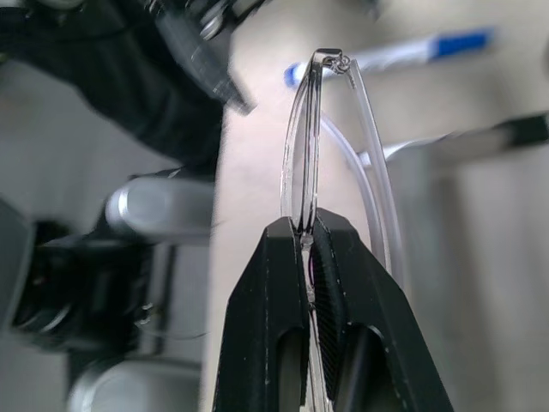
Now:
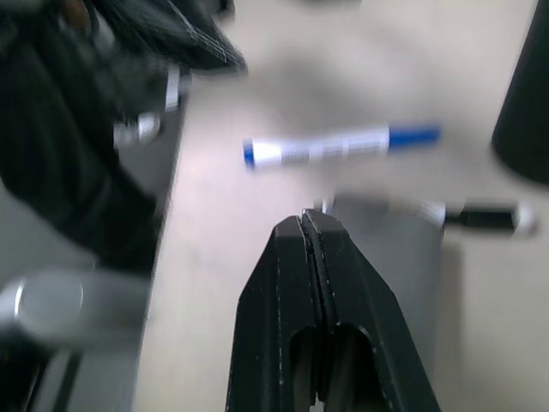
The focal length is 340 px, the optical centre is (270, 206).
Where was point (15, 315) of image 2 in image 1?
[123, 215]
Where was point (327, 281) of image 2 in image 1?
on the gripper
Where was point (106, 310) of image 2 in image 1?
[190, 212]
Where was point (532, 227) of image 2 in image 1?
out of view
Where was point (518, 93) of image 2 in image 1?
out of view
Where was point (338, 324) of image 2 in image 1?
on the gripper
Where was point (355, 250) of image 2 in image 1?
on the gripper
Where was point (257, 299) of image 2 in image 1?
on the gripper
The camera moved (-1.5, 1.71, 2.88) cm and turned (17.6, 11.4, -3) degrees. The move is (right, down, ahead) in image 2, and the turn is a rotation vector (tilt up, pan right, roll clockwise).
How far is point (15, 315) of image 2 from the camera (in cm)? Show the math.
Match in image 1: (123, 215)
Lens distortion: small
Corrected for the turn = (123, 215) rotated by (-17.6, -11.4, 3) degrees = (18, 321)
Parallax in y = 321 - 315 = 6 px, too small to triangulate
Estimated depth ≈ 31.6 cm
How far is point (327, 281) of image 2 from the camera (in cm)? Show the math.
Match in image 1: it moves with the camera, so can't triangulate
Estimated depth ≈ 6.5 cm
